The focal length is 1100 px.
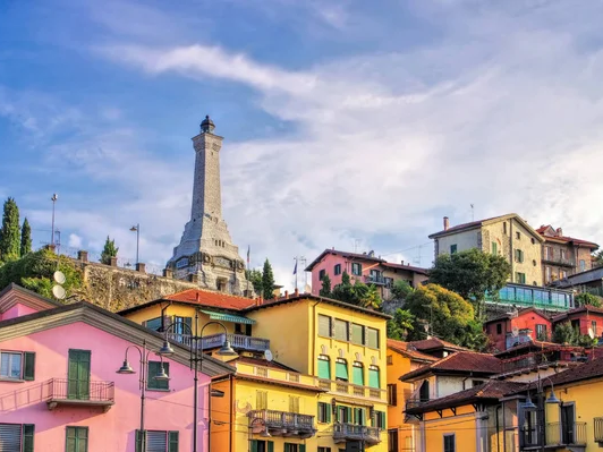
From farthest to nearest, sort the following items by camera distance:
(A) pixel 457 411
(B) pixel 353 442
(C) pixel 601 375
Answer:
(B) pixel 353 442 > (A) pixel 457 411 > (C) pixel 601 375

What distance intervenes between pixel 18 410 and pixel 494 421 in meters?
22.7

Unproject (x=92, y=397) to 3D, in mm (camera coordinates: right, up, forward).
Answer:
(-9685, -7928, 50665)

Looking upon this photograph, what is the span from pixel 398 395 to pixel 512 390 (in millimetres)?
23773

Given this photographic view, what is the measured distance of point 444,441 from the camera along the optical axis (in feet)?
186

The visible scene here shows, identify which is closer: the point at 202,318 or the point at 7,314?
the point at 7,314

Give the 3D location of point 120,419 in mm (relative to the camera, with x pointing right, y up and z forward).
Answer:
(-8496, -9110, 51430)

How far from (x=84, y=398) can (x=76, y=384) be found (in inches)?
28.6

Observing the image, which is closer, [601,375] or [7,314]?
[601,375]

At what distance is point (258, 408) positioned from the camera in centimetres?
6126

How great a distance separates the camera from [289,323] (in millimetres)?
71621

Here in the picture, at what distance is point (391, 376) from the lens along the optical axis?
78711 millimetres

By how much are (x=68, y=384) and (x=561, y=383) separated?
73.0 feet

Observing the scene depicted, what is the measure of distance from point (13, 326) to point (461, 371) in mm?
30710

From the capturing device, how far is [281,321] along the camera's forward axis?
7211 cm

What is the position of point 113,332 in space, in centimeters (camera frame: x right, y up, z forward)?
(-895, -509, 5224)

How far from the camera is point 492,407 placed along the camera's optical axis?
54.1 m

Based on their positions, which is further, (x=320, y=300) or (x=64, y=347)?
(x=320, y=300)

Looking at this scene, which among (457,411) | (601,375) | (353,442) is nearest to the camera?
(601,375)

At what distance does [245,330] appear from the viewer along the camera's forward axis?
73646 millimetres

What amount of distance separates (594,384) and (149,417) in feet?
67.6

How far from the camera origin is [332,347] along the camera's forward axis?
235 feet

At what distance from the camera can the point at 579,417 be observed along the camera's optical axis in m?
47.5
